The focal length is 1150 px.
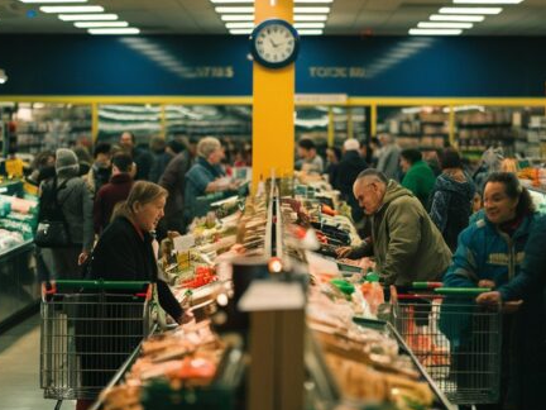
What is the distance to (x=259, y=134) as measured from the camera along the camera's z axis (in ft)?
43.1

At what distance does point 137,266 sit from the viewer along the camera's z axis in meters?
5.93

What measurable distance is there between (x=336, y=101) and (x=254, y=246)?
15.9m

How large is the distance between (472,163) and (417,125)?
4.25 feet

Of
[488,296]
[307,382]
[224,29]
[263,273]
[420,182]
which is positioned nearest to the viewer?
[307,382]

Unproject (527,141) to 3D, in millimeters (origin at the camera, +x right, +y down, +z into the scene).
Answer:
(4859, -1218, 21899)

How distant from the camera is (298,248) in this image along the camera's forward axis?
17.6ft

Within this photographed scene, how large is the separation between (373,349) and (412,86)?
18883mm

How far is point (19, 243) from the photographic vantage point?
34.7ft

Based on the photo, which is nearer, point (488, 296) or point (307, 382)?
point (307, 382)

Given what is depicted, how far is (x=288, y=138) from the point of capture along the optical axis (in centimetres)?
1318

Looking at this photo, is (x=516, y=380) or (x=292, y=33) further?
(x=292, y=33)

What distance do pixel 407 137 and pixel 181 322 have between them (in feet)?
55.8

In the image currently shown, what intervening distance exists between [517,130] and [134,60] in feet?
24.6

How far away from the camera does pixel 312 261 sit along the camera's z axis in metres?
5.52

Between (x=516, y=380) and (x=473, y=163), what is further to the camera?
(x=473, y=163)

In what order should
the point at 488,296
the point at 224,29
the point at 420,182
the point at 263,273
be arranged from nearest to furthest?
the point at 263,273 → the point at 488,296 → the point at 420,182 → the point at 224,29

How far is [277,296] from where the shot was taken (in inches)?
98.1

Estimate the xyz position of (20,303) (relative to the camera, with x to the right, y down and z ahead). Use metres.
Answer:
(-2.34, 0.91, 10.67)

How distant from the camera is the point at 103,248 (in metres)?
5.89

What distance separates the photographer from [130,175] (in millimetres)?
9557

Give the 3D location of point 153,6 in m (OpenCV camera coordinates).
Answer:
(-1.77, -2.93, 17.03)

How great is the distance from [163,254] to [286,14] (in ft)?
18.5
